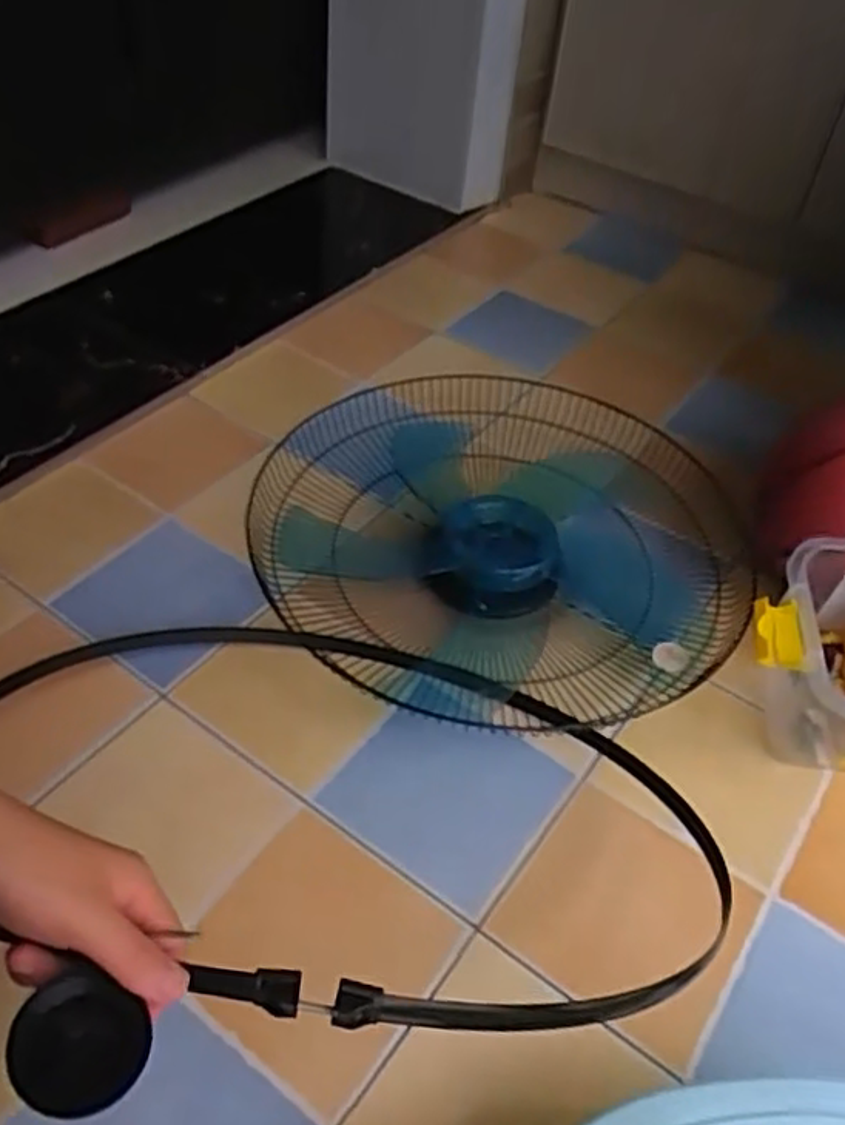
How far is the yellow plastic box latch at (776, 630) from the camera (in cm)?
67.4
